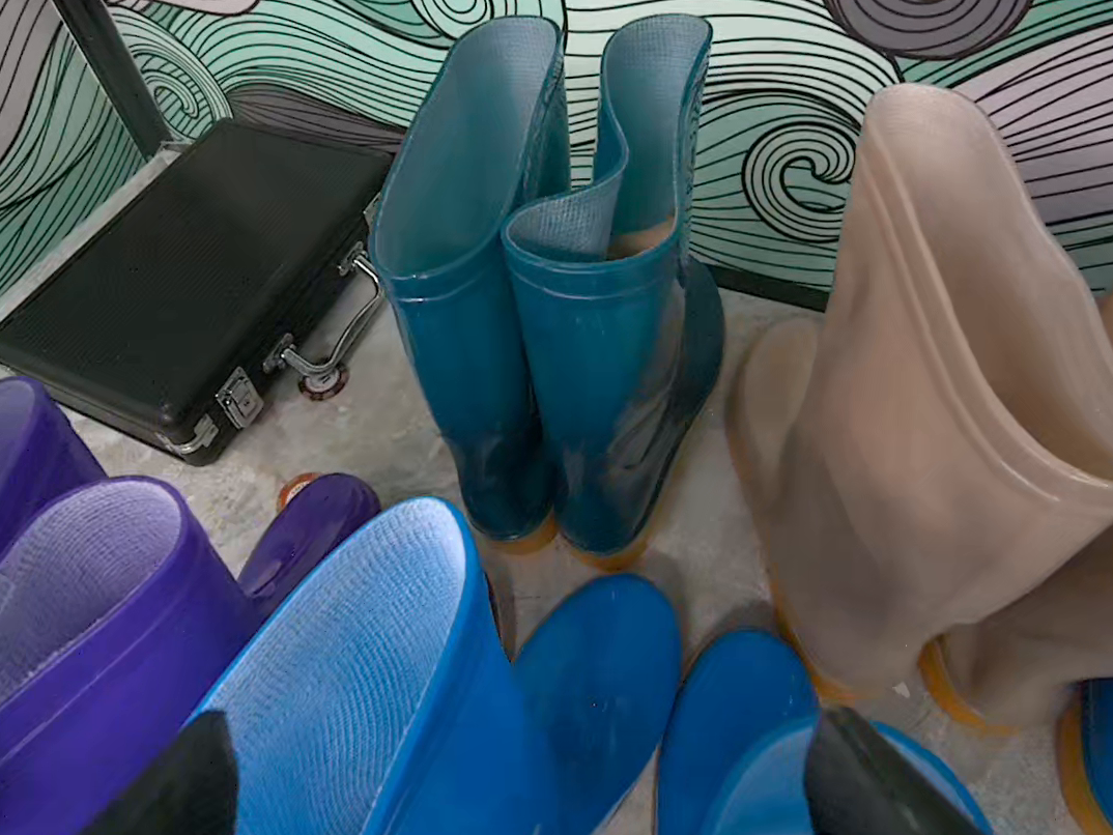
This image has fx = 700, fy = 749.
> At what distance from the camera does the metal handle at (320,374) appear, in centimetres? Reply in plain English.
From the lens, the metal handle at (320,374) is about 55.2 cm away.
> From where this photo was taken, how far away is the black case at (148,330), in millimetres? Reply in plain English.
Seen from the camera, the black case at (148,330) lies at a depth of 519 mm.
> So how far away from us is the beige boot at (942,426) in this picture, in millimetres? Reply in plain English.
The distance from the camera to the beige boot at (942,426) is 212 mm.
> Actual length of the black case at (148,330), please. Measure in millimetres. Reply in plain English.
Judging from the image, the black case at (148,330) is about 293 mm long.
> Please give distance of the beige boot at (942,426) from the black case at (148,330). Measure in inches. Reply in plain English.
The distance separating the beige boot at (942,426) and the black case at (148,330) is roughly 19.8 in.
